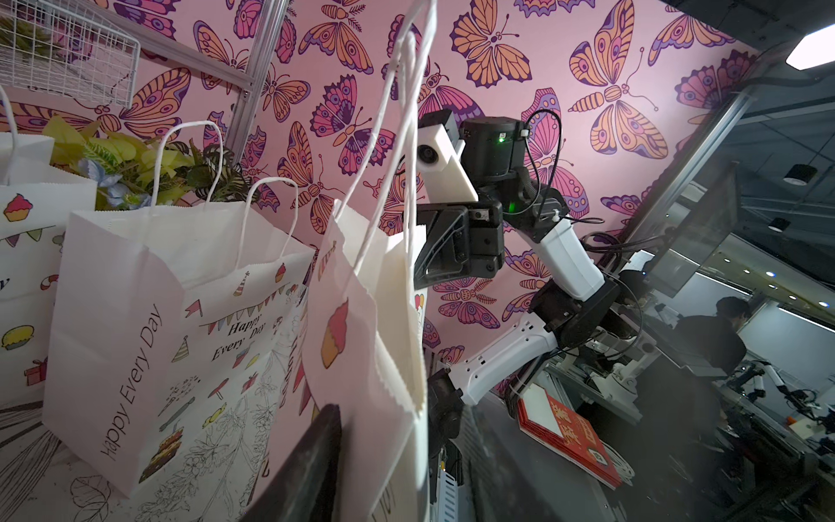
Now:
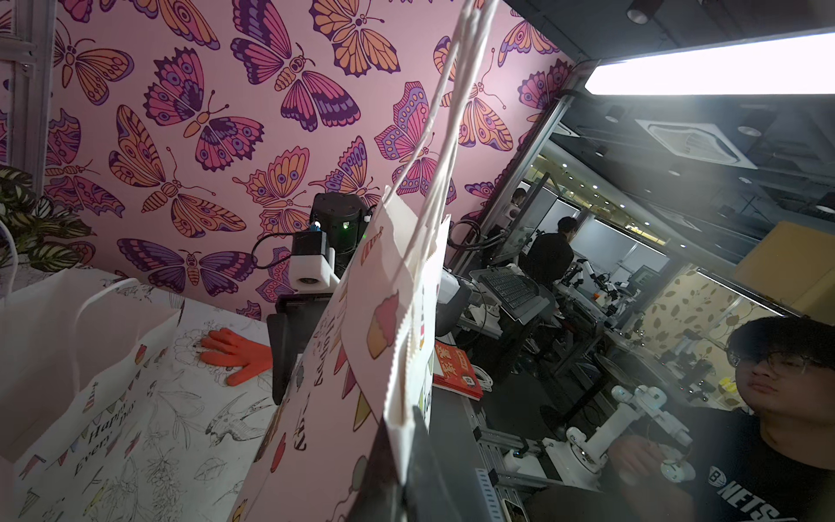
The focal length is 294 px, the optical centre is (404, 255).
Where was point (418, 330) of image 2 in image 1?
moved
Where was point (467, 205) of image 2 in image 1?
[604, 222]
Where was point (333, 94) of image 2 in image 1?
[462, 105]
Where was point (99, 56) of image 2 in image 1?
[289, 86]
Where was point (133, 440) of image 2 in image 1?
[249, 380]
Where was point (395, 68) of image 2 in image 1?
[527, 77]
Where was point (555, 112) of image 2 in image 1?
[731, 109]
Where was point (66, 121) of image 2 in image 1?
[258, 135]
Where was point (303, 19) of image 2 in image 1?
[443, 43]
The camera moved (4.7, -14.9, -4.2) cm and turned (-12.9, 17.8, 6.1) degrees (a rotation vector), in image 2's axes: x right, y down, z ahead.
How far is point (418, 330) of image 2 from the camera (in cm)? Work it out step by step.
Same point in image 1: it moved, so can't triangulate
Depth ≈ 10.2 cm
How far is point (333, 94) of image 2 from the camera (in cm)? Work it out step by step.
Same point in image 1: (462, 105)
Lens distortion: small, but non-square pixels can throw off triangulation
Depth ≈ 64.2 cm
